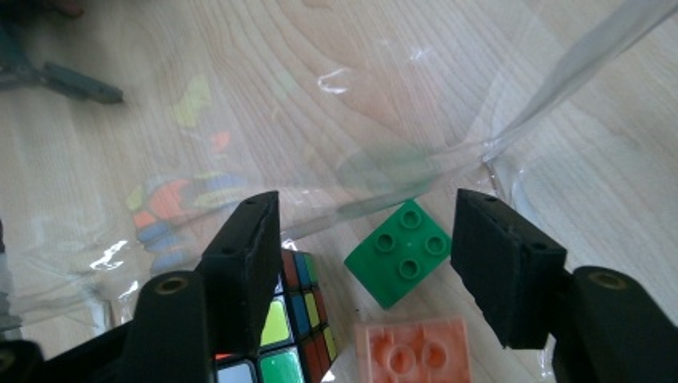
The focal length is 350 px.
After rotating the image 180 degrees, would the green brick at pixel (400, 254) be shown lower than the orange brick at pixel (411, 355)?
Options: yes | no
yes
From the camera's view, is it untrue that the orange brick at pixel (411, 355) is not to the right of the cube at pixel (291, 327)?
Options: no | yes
yes
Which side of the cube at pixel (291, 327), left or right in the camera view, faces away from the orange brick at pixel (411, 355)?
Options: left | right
left
